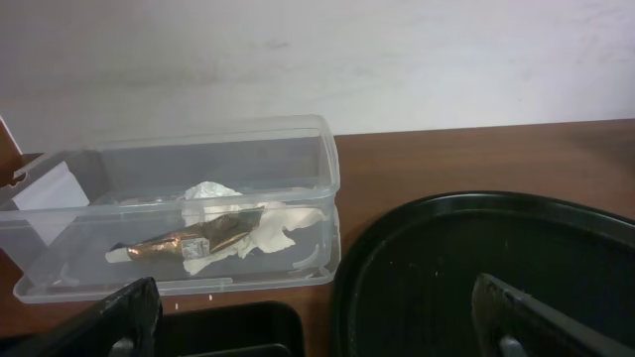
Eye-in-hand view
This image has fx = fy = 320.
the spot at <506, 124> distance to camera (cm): 62.9
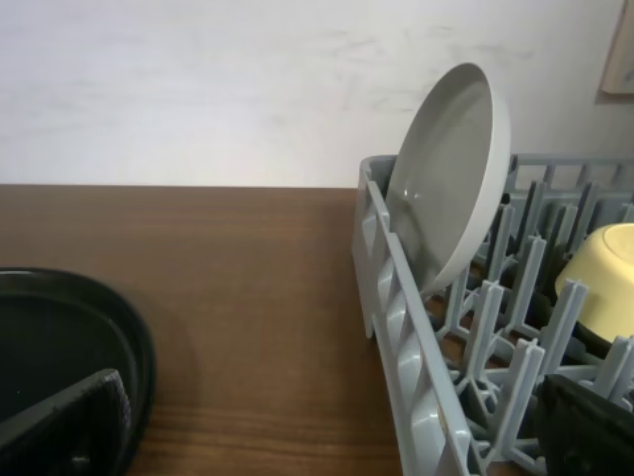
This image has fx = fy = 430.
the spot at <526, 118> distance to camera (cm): 56.0
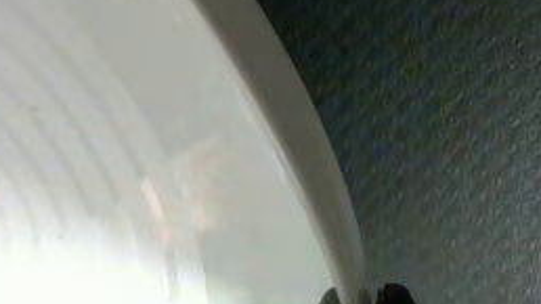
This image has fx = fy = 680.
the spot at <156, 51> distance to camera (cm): 10.6
